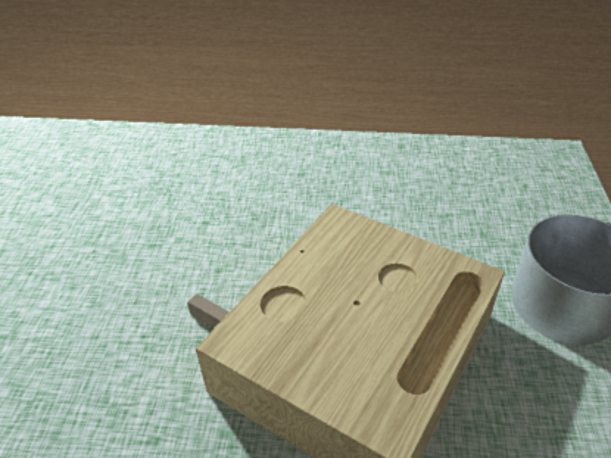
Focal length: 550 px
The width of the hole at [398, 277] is 37 mm.
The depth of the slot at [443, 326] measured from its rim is 17 mm.
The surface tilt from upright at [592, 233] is 1 degree.
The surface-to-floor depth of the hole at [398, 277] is 4 mm.
